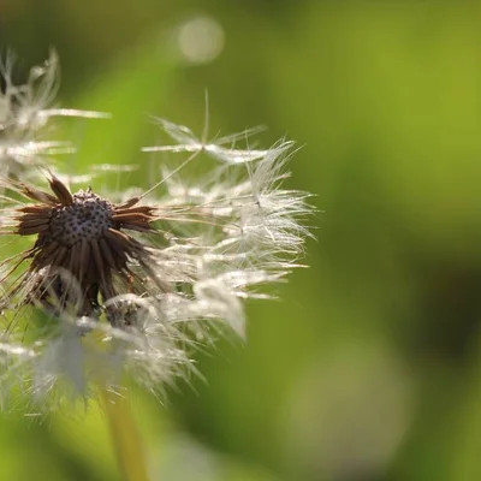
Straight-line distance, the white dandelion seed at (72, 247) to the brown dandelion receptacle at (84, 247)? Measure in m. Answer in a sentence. Taking depth into account, the white dandelion seed at (72, 247) and the brown dandelion receptacle at (84, 247) are 0.001m apart.
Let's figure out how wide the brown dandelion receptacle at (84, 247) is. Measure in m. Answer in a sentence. A grasp on the brown dandelion receptacle at (84, 247) requires a jaw opening of about 0.013m.
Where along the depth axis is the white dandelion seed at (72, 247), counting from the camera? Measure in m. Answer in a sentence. The camera is separated from the white dandelion seed at (72, 247) by 0.134m.
